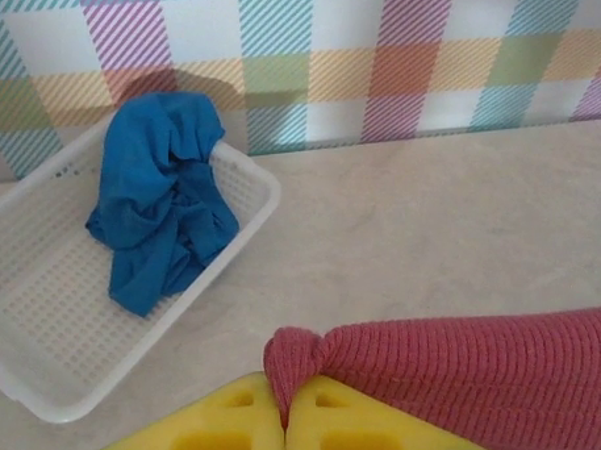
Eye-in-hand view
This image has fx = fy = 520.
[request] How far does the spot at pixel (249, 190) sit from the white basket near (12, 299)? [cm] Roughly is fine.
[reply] 32
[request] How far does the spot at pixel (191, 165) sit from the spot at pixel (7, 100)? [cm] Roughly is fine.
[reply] 25
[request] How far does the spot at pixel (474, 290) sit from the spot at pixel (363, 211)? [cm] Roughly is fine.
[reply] 18
